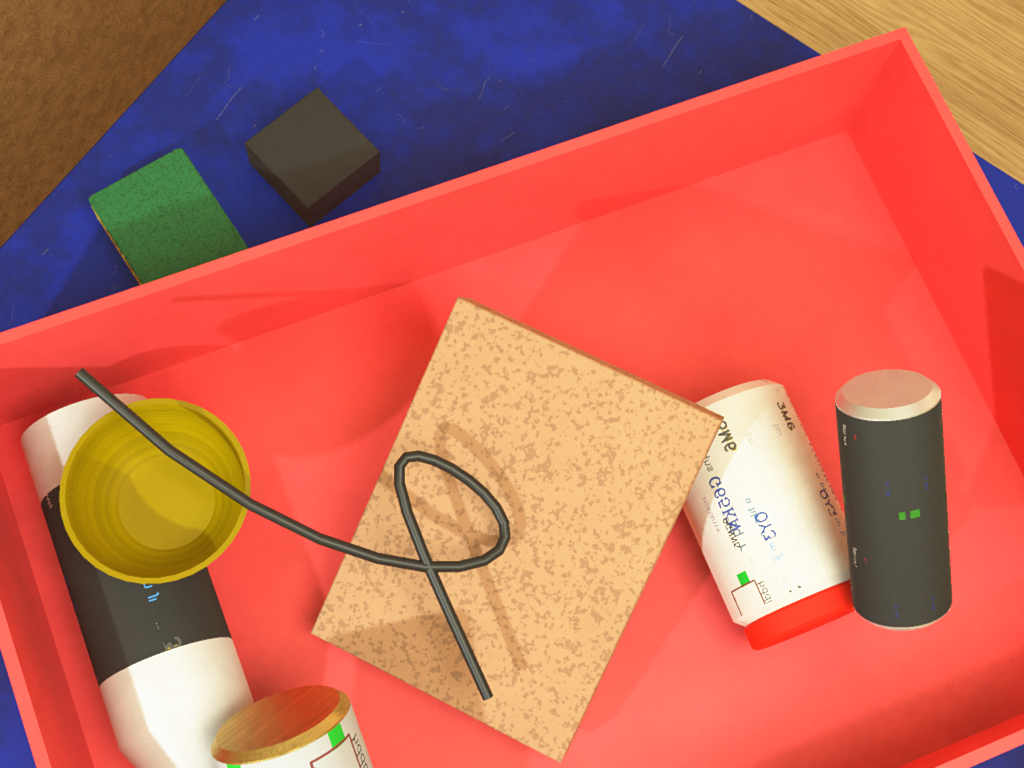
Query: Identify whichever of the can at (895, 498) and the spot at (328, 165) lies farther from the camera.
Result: spot at (328, 165)
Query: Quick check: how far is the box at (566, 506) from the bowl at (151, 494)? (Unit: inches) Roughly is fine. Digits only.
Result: 9
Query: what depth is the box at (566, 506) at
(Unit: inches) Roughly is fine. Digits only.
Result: 33
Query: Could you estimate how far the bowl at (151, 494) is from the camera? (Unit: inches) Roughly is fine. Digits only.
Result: 32
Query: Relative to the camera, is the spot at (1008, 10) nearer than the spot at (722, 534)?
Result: Nope
